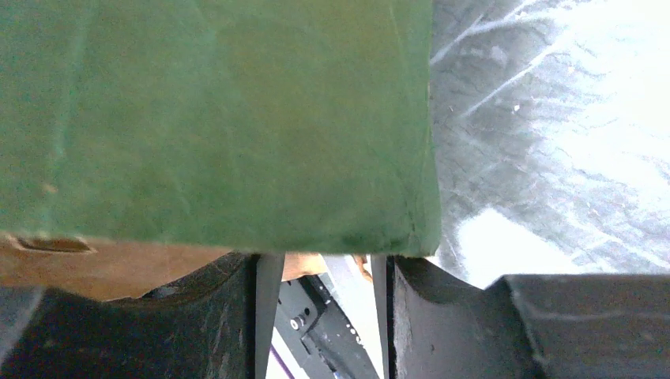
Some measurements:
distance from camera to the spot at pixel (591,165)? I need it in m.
About 0.128 meters.
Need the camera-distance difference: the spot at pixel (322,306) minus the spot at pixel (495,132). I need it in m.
About 0.141 meters.
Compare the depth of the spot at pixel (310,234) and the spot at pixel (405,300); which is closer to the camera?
The spot at pixel (405,300).
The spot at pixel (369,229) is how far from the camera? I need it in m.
About 0.118 meters.
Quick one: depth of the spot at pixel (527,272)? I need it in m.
About 0.157 meters.
